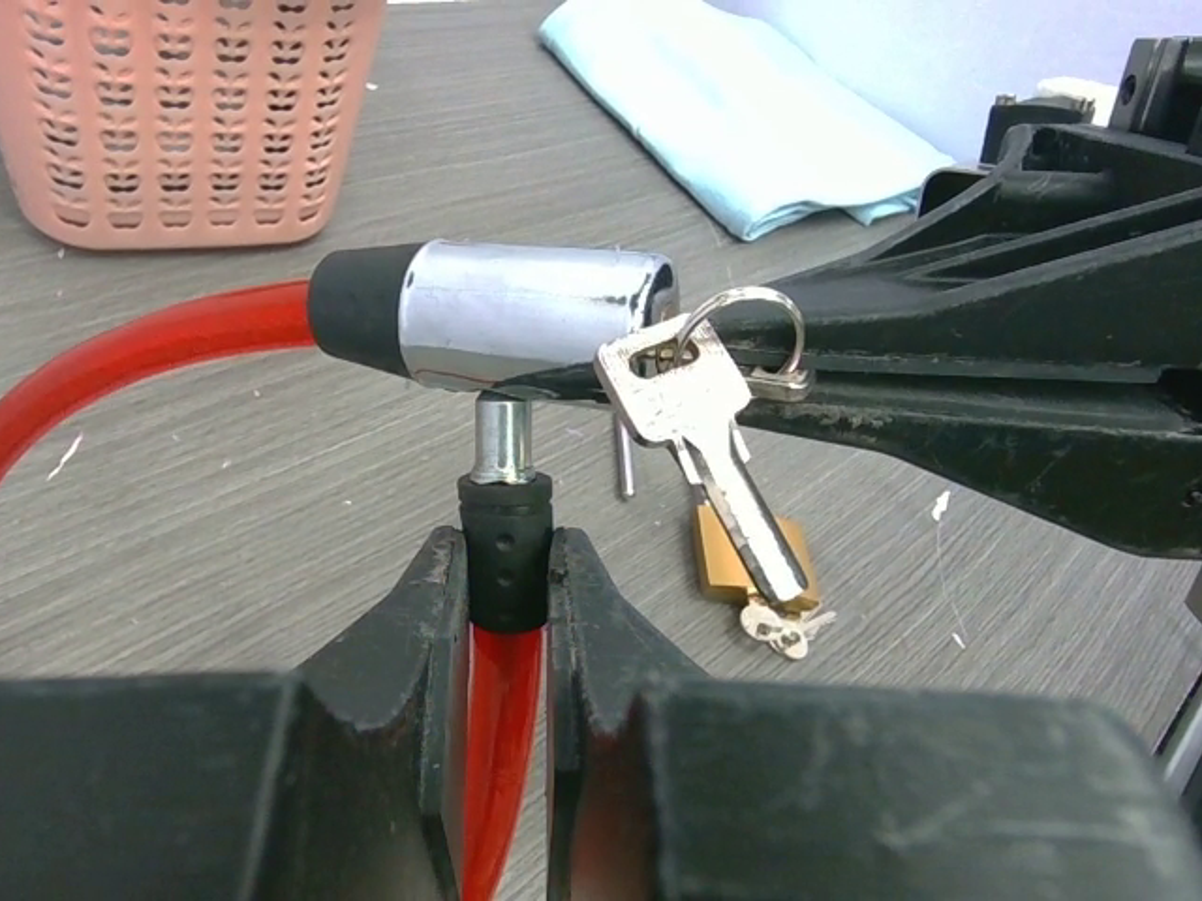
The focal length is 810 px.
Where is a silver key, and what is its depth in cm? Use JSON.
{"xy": [678, 404], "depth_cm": 10.9}
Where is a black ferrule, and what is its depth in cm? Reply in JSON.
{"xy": [508, 515], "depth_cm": 13.1}
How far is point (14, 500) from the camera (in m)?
0.31
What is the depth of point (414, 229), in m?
0.48
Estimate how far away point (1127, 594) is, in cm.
46.3
